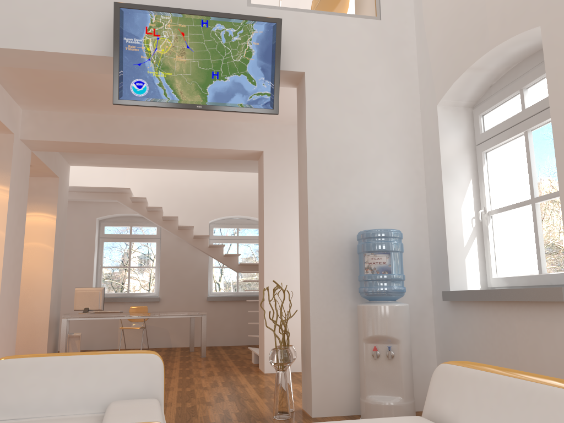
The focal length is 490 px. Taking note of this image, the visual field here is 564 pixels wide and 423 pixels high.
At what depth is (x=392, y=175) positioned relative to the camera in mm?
4458

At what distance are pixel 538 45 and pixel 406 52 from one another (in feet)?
4.68

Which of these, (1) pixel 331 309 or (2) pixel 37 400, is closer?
(2) pixel 37 400

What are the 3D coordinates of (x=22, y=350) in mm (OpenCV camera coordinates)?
(-4062, 2175, 7640)

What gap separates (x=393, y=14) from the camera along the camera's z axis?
4.76 metres

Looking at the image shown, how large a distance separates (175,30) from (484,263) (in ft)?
10.7

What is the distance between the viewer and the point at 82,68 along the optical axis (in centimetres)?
436

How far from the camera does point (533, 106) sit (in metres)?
3.58

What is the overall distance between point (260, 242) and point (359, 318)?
10.5ft

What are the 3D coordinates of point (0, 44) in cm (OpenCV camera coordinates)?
(-230, -136, 399)

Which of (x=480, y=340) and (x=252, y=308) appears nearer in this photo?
(x=480, y=340)

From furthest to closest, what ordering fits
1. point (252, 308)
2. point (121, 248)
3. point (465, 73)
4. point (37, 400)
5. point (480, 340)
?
point (121, 248)
point (252, 308)
point (465, 73)
point (480, 340)
point (37, 400)

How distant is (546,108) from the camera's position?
347 centimetres

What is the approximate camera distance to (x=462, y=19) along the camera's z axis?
3952 millimetres

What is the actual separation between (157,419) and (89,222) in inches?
337

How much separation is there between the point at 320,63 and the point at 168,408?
3413 mm

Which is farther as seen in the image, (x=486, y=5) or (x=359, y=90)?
(x=359, y=90)

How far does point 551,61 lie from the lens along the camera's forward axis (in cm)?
297

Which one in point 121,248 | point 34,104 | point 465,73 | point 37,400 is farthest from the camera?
point 121,248

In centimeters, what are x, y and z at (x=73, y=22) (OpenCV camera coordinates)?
(-177, -160, 414)

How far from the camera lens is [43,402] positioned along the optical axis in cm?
253

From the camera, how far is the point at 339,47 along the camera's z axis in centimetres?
458

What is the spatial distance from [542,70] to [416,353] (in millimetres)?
2449
